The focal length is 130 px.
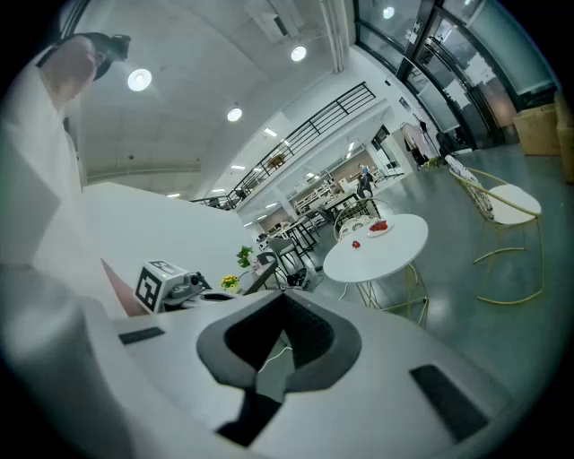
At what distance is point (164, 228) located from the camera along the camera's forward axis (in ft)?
7.261

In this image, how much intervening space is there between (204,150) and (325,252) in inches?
230.99

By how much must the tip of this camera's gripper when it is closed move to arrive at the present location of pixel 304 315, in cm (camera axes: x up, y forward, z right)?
(-0.5, -2.7, 1.9)

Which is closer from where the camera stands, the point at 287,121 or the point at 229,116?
the point at 229,116

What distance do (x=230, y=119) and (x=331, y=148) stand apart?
12.535ft

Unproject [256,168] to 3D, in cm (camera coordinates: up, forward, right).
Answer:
(256.7, 571.0, -137.6)

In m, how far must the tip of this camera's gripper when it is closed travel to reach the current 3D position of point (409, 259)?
0.415

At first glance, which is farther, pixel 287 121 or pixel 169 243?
pixel 287 121

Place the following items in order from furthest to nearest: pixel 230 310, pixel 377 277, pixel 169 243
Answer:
pixel 169 243
pixel 377 277
pixel 230 310

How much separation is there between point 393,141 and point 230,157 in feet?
20.039

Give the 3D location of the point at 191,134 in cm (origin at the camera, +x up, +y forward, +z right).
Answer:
(328.9, 367.0, -339.1)

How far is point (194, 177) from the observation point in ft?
16.971

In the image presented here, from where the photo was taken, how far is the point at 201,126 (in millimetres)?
3652

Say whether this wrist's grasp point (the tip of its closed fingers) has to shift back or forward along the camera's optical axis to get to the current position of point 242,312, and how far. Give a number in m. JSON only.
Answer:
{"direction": "back", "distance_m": 0.036}

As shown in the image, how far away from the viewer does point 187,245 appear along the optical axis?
7.872 ft

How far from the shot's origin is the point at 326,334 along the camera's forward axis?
61mm

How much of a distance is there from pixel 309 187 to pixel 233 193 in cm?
371.4

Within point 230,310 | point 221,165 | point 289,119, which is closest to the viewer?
point 230,310

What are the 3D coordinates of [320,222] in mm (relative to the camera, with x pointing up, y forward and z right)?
(120, 4469, 1135)

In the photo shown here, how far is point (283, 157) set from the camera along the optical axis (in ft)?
16.639

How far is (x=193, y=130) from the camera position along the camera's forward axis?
3.590 metres

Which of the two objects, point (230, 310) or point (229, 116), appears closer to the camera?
point (230, 310)

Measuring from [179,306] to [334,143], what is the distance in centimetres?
553.9

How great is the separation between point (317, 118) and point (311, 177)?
7.399 feet

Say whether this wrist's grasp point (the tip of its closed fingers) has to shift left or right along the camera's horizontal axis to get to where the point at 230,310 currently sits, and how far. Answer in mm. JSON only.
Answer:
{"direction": "left", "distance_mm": 27}

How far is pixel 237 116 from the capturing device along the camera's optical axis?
384.8cm

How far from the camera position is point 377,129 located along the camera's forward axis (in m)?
4.394
